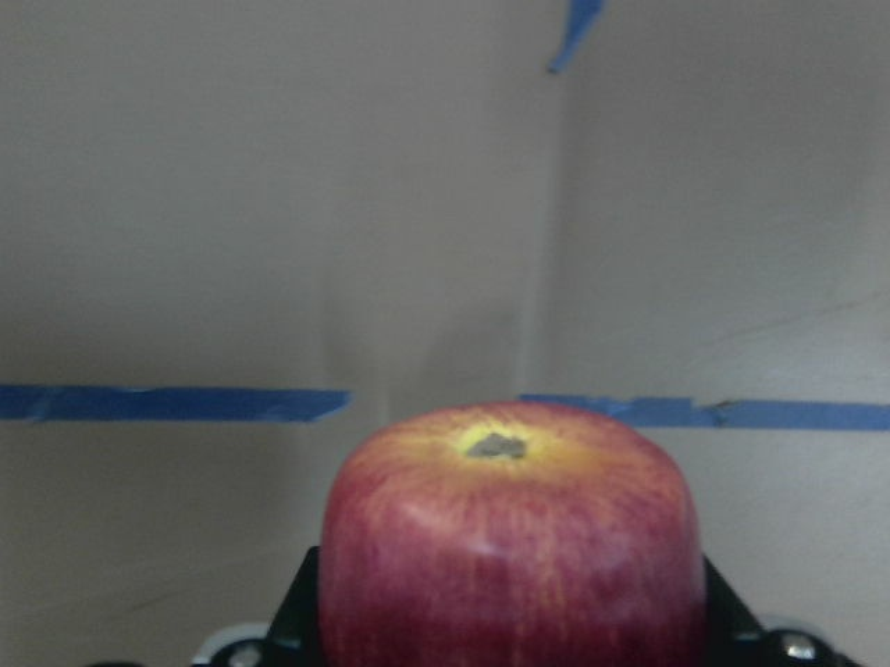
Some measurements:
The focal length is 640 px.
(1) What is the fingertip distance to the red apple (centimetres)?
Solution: Around 2.9 centimetres to the red apple.
